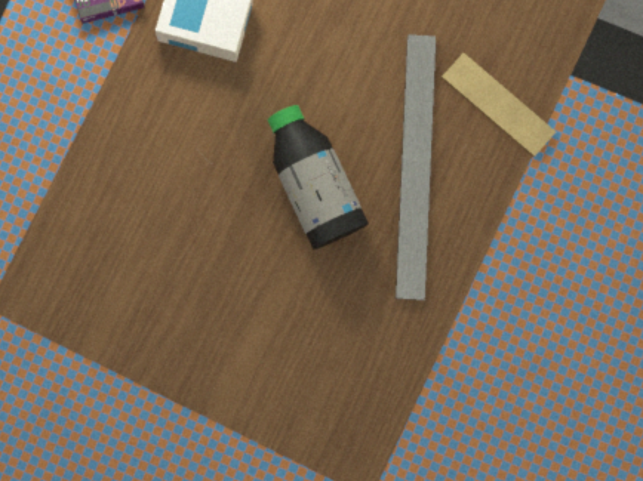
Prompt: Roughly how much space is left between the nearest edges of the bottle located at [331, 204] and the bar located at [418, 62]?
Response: 32 millimeters

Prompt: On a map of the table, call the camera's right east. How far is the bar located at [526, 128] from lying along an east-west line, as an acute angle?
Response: 41 deg

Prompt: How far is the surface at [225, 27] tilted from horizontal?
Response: 0 deg

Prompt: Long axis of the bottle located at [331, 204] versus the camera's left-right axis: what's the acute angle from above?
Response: 65 deg

